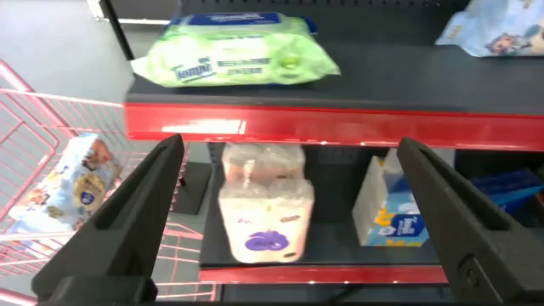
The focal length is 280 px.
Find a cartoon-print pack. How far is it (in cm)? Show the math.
Location: (73, 184)
Edge pixels: (35, 231), (107, 146)
Apparent size = √((107 - 35)² + (231 - 146)²) = 111 px
Physical size ≈ 21.1 cm
Distance from the camera = focal length × physical size / apparent size = 280 × 21.1 / 111 = 53.2 cm
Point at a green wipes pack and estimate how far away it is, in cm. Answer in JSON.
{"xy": [234, 52], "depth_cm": 26.0}
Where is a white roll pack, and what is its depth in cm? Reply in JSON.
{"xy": [265, 212], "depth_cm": 46.4}
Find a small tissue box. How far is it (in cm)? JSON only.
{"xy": [387, 212], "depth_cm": 50.9}
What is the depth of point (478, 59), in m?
0.364
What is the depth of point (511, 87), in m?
0.322
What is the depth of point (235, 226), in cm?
48.5
